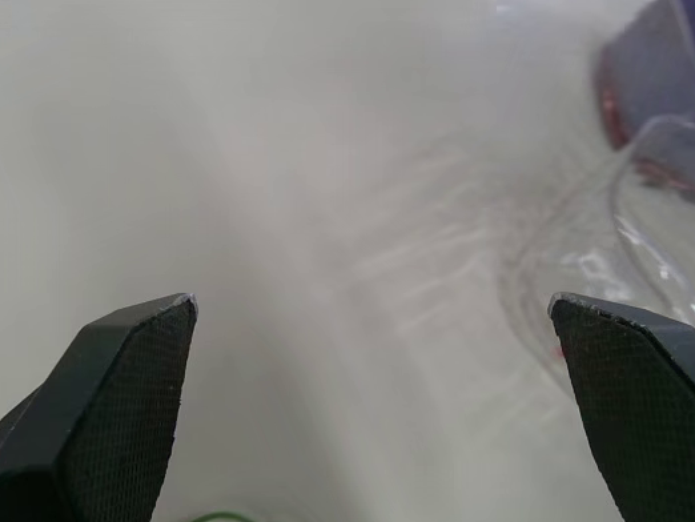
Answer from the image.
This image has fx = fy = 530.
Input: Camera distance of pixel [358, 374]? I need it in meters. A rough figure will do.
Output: 0.21 metres
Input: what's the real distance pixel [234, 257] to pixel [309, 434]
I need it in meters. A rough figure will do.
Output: 0.08 metres
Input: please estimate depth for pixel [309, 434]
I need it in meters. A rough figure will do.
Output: 0.19 metres
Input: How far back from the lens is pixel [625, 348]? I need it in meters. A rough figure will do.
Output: 0.08 metres
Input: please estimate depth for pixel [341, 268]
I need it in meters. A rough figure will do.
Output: 0.23 metres
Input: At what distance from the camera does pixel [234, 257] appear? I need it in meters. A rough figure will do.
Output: 0.21 metres
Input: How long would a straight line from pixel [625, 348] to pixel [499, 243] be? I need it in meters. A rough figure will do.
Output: 0.22 metres
